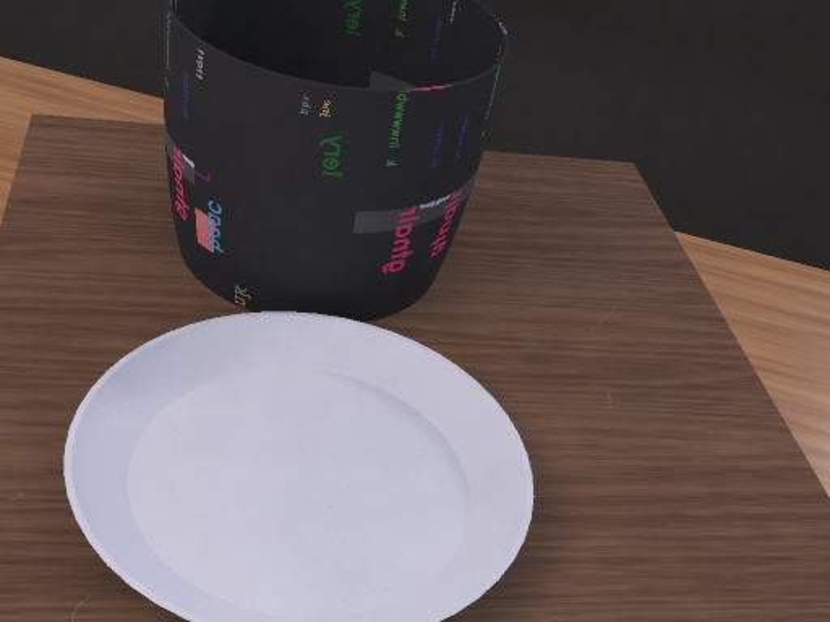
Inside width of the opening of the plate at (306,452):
159 millimeters
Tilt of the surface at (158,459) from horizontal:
0 deg
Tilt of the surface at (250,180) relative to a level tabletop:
87 deg
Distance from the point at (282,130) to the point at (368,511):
145 millimeters
